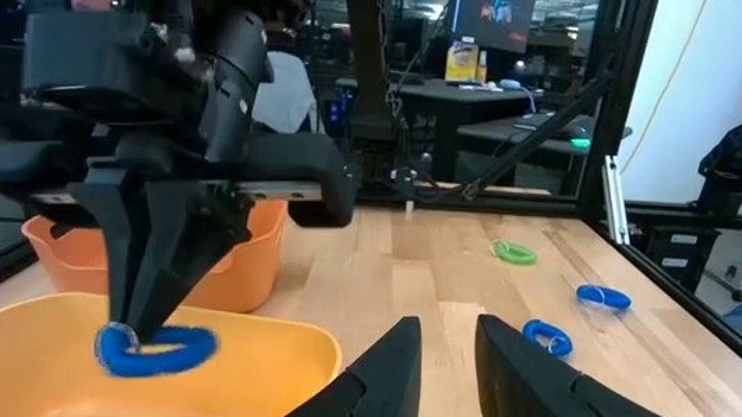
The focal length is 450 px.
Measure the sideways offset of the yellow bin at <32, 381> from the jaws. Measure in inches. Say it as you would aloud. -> Nine inches left.
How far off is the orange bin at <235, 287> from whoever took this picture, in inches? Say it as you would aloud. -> Sixteen inches.
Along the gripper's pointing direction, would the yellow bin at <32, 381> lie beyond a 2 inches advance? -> Yes.
